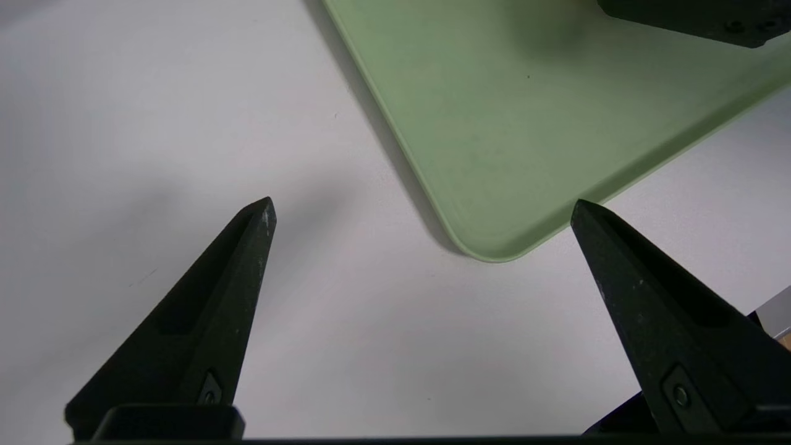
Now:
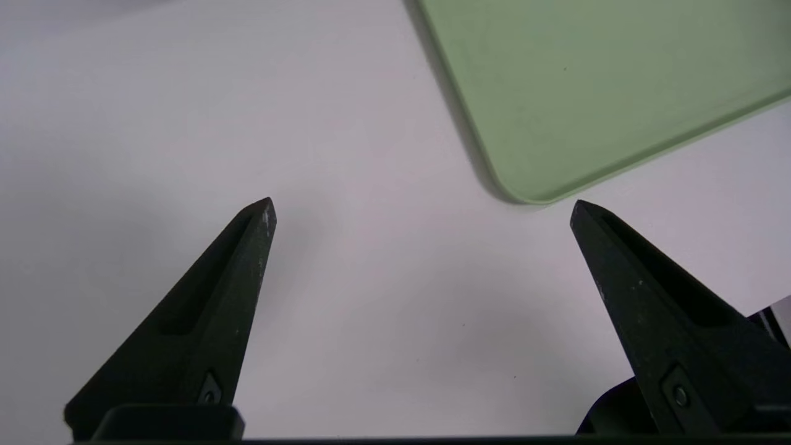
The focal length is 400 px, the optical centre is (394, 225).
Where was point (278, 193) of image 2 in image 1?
hidden
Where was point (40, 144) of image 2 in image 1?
out of view
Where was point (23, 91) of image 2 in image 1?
out of view
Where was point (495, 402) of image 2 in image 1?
out of view
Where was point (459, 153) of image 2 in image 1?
[402, 205]
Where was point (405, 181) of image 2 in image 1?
[339, 250]
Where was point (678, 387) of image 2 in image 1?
on the gripper
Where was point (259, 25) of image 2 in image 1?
[103, 67]
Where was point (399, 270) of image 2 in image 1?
[346, 355]
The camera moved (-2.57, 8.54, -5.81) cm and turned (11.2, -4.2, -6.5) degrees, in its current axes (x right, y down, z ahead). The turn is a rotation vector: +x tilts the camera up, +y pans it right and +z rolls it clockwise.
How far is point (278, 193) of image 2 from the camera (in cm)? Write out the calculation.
Same point in image 1: hidden, so can't triangulate
Estimated depth ≈ 26.6 cm
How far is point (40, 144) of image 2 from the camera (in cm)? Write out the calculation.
Same point in image 1: out of view, so can't triangulate
Estimated depth ≈ 25.1 cm
